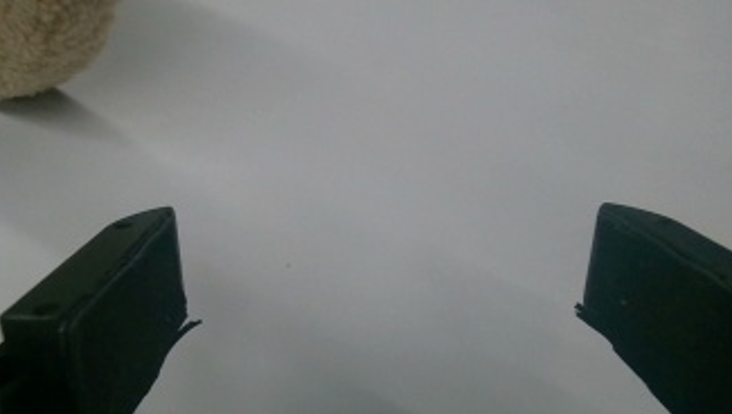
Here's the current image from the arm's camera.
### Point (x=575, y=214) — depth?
~189 mm.

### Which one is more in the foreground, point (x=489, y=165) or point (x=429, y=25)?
Point (x=489, y=165).

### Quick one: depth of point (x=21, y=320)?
~57 mm.

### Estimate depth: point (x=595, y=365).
~153 mm.

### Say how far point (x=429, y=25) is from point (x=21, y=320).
~230 mm.

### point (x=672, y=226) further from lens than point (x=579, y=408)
No.

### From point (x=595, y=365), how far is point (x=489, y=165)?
~80 mm.

